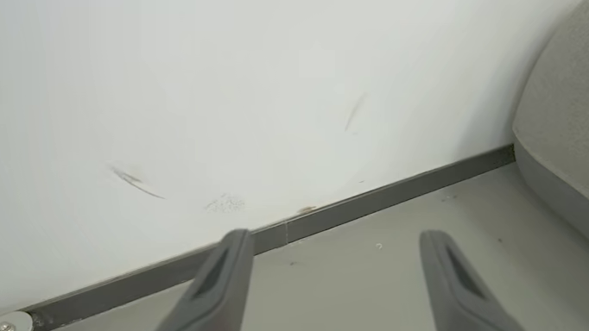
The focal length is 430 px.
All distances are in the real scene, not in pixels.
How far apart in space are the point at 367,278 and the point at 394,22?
1.052 ft

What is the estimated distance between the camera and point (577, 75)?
467mm

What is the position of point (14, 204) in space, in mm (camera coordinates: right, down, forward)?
(-262, 38, 425)

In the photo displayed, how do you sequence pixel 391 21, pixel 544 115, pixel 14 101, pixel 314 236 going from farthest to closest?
pixel 314 236
pixel 544 115
pixel 391 21
pixel 14 101

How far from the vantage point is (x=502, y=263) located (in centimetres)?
55.4

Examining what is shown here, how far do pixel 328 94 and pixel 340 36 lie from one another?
6.7 cm

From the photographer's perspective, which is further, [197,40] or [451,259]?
[197,40]

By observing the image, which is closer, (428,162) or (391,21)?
(391,21)

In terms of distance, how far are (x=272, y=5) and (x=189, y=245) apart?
1.007 feet

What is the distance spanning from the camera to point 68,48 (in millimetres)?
363

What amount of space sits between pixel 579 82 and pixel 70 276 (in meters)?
0.627

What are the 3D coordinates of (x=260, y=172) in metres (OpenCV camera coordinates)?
(-0.039, 0.009, 0.516)

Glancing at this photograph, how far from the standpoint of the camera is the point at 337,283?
549 millimetres

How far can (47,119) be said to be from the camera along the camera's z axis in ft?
1.281

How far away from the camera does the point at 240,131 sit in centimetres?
47.0

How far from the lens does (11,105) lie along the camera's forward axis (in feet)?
1.224

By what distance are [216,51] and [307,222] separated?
11.04 inches

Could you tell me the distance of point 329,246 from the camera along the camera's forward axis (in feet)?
1.955

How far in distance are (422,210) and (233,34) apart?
396 mm

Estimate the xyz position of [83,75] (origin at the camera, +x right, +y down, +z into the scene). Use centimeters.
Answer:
(-17.6, -7.5, 38.0)

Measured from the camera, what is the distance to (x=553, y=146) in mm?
523

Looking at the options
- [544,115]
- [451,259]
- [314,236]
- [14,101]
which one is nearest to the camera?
[451,259]

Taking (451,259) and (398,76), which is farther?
(398,76)
